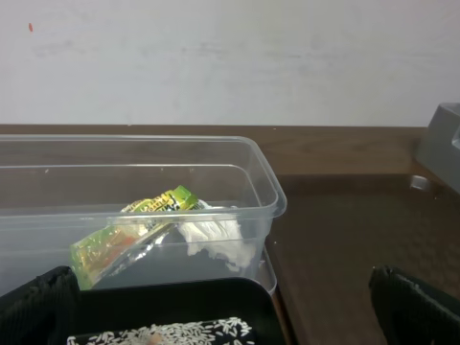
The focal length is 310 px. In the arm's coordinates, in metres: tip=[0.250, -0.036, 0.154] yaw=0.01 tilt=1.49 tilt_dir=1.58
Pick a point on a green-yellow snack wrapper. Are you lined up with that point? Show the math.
Green-yellow snack wrapper: pixel (103, 257)
Spot straight below the gripper: below the image
Offset right in the image ≈ -0.085 m
Offset up in the image ≈ 0.109 m
Image right, in the arm's axes = (cos(yaw), sin(yaw)) = (cos(0.01), sin(0.01)) = (1.000, 0.010)
Image up, in the arm's axes = (-sin(yaw), cos(yaw)) = (-0.010, 1.000)
Move = offset right × image right + offset up × image up = -0.085 × (1.000, 0.010) + 0.109 × (-0.010, 1.000) = (-0.086, 0.108) m
New position = tip + move = (0.250, -0.036) + (-0.086, 0.108) = (0.164, 0.072) m
Length of the move = √((-0.086)² + 0.108²) = 0.138 m
Lined up (within 0.02 m)? 0.138 ≥ 0.02, so no
